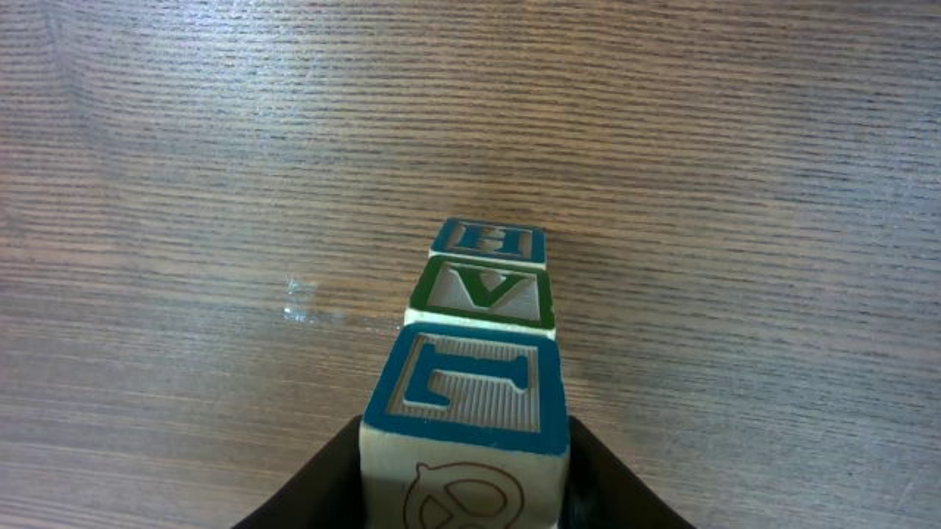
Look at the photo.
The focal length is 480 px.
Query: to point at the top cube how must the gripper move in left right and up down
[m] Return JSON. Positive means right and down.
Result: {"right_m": 0.010, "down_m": -0.023}
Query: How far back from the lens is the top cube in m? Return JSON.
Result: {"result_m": 0.127}
